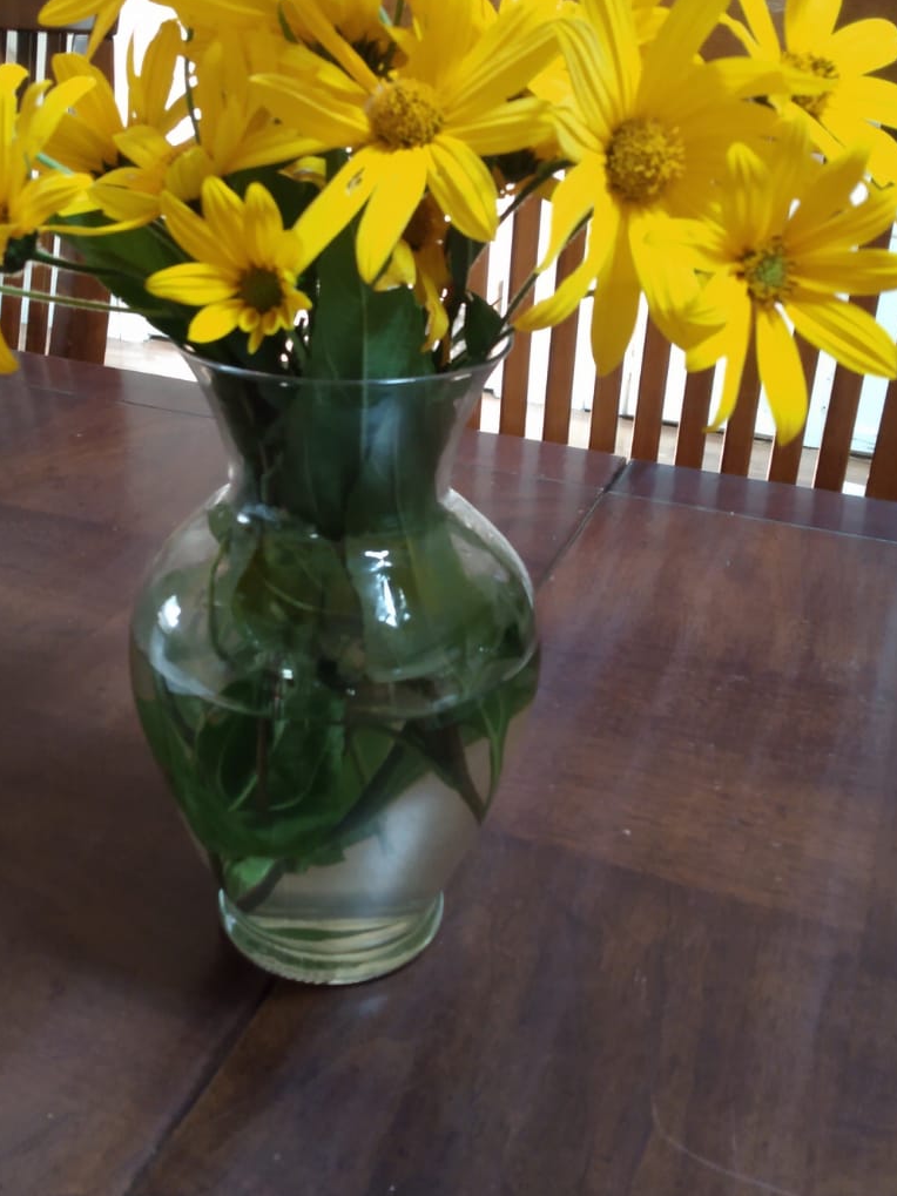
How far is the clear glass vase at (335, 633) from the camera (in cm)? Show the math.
Edges: (343, 381), (327, 986)
Real size ~ 17.9 cm
Size in the image = sqrt((343 - 327)**2 + (986 - 381)**2) = 605 px
Focal length ~ 1310 px
Depth = focal length * real size / size in the image = 1310 * 17.9 / 605 = 38.8 cm
